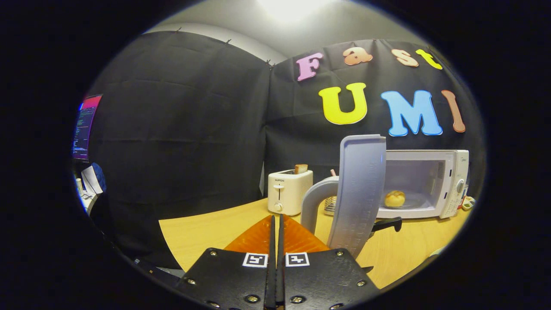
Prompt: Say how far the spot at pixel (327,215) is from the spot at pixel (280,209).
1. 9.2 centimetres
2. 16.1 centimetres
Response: 2

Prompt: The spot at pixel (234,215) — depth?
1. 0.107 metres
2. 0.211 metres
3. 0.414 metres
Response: 3

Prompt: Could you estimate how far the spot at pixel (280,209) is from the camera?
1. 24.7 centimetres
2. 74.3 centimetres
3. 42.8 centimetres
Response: 3

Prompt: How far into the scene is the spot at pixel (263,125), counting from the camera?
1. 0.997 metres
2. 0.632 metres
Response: 1

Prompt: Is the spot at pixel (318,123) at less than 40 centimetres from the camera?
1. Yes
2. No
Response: 2

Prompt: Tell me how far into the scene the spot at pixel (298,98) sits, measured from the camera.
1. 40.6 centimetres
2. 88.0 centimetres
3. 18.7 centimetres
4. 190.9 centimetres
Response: 2

